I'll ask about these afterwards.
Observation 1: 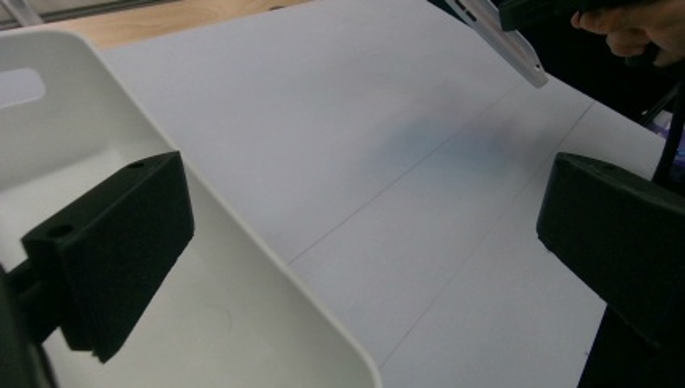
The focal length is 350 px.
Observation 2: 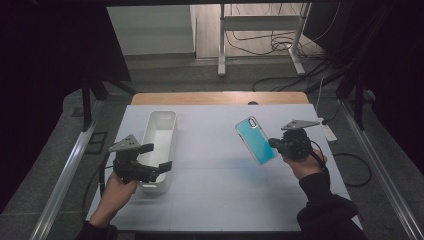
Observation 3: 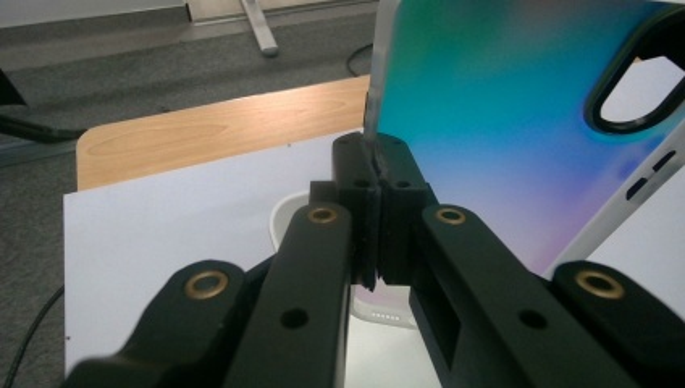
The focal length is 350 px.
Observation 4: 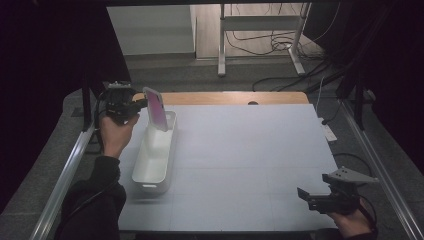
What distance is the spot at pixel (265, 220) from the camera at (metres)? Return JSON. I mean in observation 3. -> {"value_m": 0.308}
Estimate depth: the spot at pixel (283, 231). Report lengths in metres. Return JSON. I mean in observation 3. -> {"value_m": 0.209}
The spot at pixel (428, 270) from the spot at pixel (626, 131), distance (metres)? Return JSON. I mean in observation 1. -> {"value_m": 0.421}
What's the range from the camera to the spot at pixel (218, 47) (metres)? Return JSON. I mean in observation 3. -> {"value_m": 1.390}
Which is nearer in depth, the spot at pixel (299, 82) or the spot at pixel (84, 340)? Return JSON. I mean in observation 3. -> {"value": "spot at pixel (84, 340)"}
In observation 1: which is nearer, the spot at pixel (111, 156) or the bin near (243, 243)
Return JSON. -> {"value": "bin near (243, 243)"}
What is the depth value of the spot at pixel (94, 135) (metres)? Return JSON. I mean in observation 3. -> {"value_m": 0.365}
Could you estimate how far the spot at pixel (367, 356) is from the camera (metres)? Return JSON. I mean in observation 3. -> {"value_m": 0.256}
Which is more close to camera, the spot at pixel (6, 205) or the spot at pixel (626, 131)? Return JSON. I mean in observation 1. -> {"value": "spot at pixel (6, 205)"}
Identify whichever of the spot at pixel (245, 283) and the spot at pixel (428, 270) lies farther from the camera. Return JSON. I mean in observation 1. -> {"value": "spot at pixel (428, 270)"}
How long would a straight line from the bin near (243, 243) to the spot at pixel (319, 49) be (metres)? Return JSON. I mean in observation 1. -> {"value_m": 0.345}
